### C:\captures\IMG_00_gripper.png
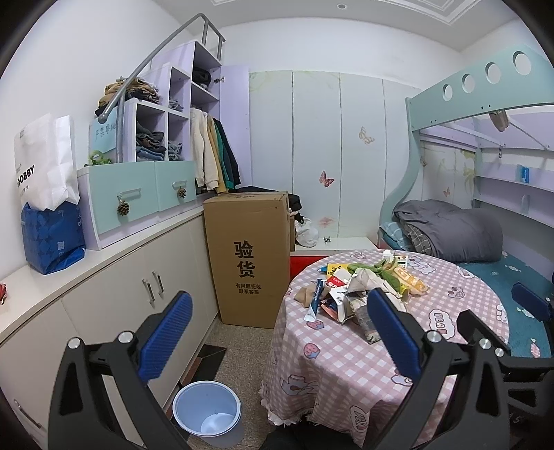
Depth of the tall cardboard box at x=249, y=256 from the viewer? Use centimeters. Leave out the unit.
114.7

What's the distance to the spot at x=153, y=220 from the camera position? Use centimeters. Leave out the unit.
84.6

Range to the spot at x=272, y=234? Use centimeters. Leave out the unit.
109.7

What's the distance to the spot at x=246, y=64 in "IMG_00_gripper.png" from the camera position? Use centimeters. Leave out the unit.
141.6

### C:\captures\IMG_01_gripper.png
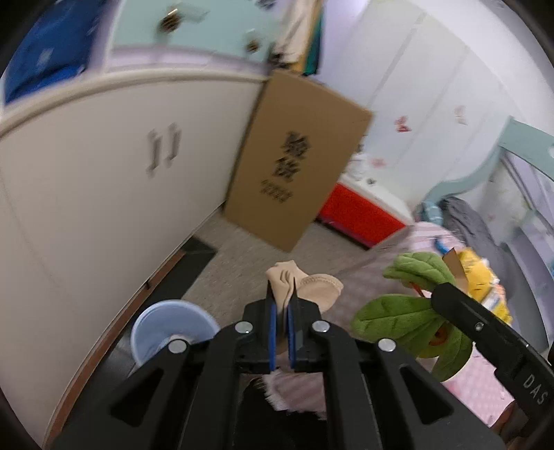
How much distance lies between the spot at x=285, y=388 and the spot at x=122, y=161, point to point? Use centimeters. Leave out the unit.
54.6

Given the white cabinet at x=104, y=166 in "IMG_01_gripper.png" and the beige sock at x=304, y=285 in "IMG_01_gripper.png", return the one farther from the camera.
white cabinet

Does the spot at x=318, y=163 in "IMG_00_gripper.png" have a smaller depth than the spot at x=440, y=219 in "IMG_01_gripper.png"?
nope

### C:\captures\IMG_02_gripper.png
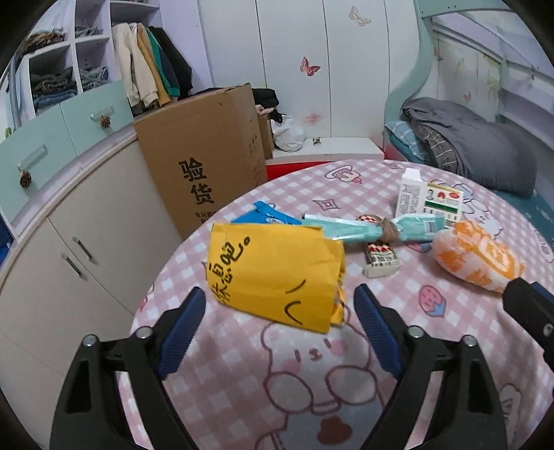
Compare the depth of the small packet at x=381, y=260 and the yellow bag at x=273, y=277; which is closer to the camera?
yellow bag

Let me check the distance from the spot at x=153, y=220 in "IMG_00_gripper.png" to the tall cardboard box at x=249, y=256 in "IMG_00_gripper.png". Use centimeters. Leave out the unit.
54.1

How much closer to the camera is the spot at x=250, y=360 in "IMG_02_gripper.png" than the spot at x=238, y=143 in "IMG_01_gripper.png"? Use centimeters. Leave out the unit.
75.0

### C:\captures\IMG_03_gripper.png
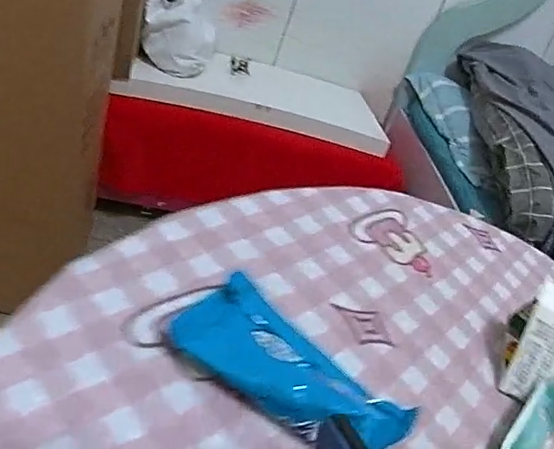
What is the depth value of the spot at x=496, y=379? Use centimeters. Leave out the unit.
23.1

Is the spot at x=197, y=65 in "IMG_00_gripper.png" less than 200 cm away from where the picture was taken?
yep

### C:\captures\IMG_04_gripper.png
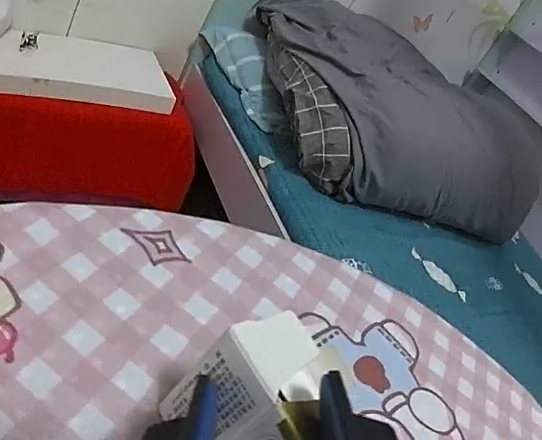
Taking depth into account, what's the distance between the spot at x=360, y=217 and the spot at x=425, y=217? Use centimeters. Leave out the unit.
23.8

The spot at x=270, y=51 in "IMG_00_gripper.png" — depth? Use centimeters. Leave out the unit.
136.4

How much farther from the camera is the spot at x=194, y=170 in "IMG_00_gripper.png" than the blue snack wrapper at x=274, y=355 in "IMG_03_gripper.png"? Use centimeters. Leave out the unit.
97.2

